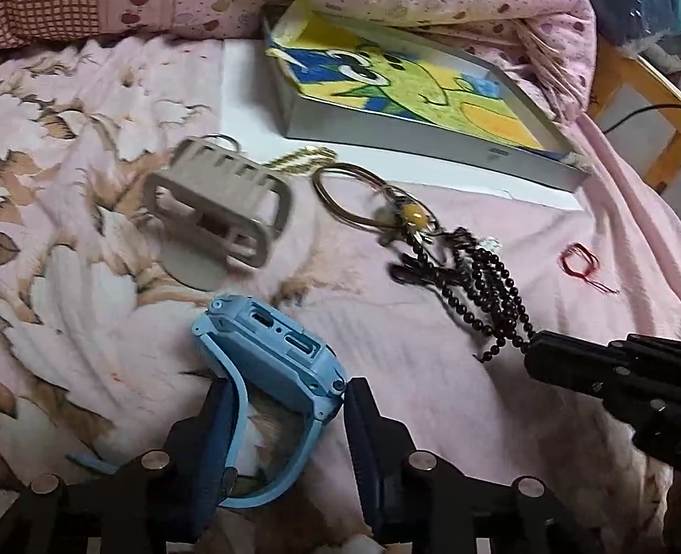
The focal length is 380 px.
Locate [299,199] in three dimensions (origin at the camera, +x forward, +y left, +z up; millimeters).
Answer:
(209, 22, 44)

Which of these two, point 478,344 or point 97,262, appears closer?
point 97,262

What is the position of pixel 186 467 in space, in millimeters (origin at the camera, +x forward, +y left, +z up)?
(70, 33, -42)

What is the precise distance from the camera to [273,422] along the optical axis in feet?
0.420

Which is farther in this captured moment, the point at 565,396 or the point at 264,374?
the point at 565,396

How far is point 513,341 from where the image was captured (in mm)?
186

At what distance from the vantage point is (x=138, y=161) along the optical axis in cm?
19.0

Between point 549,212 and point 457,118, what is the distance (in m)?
0.137

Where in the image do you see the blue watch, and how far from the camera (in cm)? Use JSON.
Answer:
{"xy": [269, 355], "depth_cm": 11.8}

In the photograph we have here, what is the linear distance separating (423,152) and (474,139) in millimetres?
45

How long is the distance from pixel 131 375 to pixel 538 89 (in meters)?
0.630

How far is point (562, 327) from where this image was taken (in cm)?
22.2

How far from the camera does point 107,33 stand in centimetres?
25.9

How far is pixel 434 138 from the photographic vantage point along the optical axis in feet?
0.899

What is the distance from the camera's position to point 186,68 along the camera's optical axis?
27.6cm

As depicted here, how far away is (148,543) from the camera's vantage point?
46mm

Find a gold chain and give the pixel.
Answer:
(305,160)

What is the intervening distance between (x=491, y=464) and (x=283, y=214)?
14.5cm

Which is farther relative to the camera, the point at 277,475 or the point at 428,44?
the point at 428,44

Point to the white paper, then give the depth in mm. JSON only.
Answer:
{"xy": [247, 101], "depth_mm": 265}
